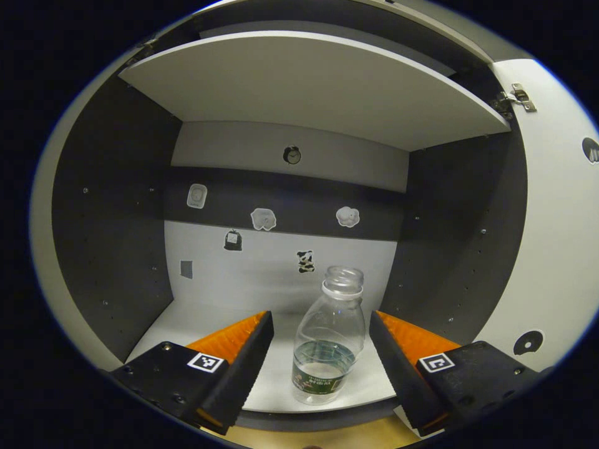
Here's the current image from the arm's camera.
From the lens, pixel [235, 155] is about 31.4 centimeters away.
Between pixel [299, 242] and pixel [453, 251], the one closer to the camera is pixel [453, 251].
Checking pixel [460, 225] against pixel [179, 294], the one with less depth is pixel [460, 225].
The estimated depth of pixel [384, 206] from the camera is 34.9 centimeters.
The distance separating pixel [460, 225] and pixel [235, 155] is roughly 37.6 centimeters.
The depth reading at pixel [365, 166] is 33.7 centimeters.
